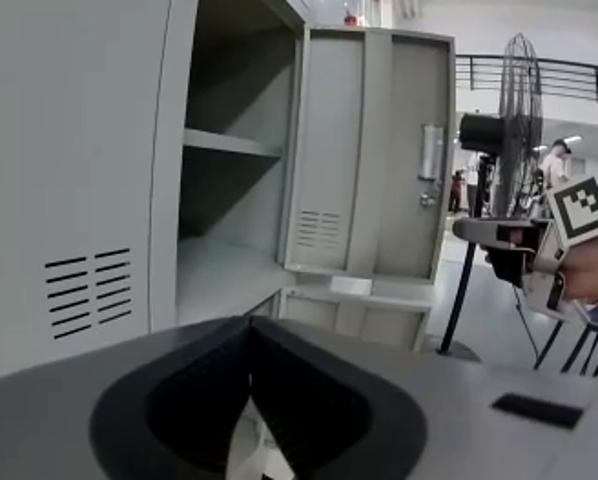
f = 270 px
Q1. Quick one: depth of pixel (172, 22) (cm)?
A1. Pixel (172, 22) sits about 16.5 centimeters away.

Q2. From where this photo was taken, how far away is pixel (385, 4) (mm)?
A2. It's about 4070 millimeters away.

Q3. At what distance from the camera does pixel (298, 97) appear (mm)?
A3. Its depth is about 419 millimeters.

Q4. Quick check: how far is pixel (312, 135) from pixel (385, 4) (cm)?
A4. It comes to 578.8 centimeters.

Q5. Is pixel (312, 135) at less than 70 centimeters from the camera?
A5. Yep.

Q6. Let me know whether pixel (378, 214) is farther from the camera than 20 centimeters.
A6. Yep.

